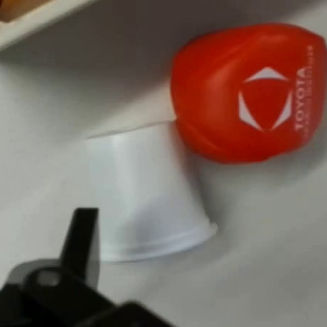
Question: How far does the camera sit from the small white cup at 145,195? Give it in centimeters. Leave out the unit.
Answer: 21.1

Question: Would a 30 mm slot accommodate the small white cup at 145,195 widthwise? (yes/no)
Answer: No.

